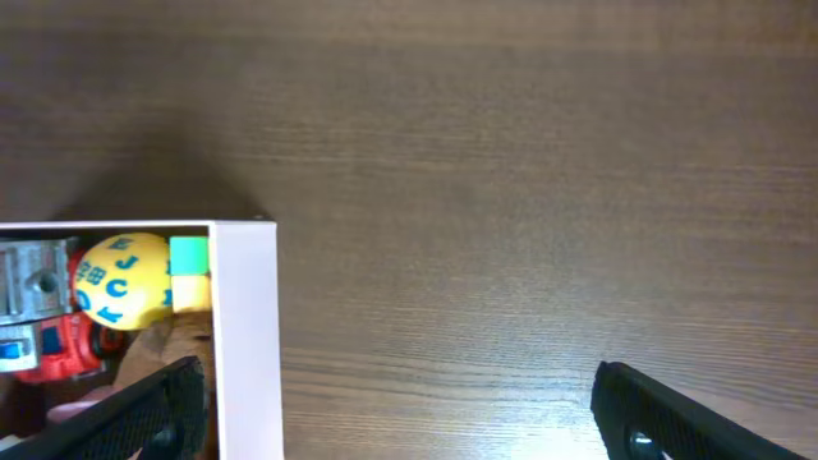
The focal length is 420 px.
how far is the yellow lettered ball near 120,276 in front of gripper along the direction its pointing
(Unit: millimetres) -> 143 mm along the approach axis.
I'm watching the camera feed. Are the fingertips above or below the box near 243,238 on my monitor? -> The fingertips appear below the box near 243,238 in the picture.
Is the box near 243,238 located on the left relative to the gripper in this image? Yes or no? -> yes
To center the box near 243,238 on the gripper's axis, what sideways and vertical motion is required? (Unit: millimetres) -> Move 98 mm left and 38 mm down.
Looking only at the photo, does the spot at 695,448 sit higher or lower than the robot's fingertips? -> In the photo, the spot at 695,448 appears lower than the robot's fingertips.
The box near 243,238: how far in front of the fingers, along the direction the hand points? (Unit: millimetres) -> Still 152 mm.
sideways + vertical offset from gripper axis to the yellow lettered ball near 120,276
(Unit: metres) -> It's 0.175 m left and 0.060 m down.
